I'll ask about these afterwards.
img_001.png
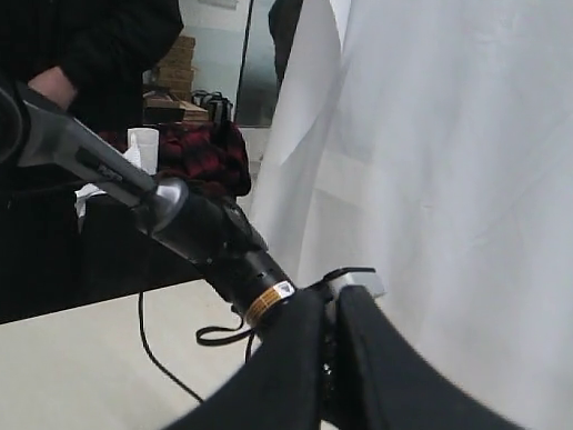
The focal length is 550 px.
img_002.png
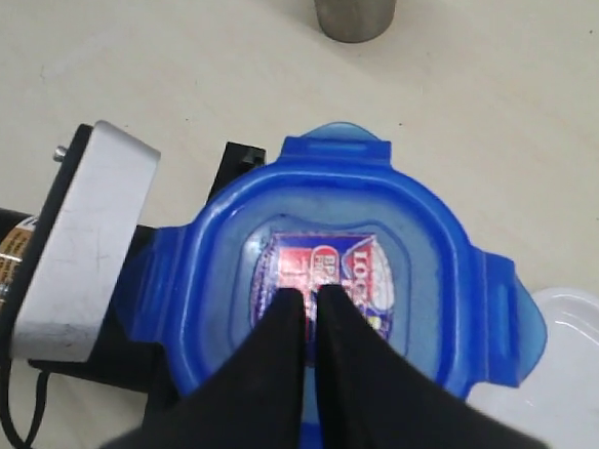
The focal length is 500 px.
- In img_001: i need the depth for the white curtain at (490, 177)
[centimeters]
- 73.1 centimetres
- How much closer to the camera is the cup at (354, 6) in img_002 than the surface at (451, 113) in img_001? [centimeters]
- 39.7 centimetres
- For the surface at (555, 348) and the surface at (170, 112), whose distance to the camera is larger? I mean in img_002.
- the surface at (170, 112)
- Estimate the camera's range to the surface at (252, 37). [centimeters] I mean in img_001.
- 553.1 centimetres
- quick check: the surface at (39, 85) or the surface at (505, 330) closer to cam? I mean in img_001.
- the surface at (505, 330)
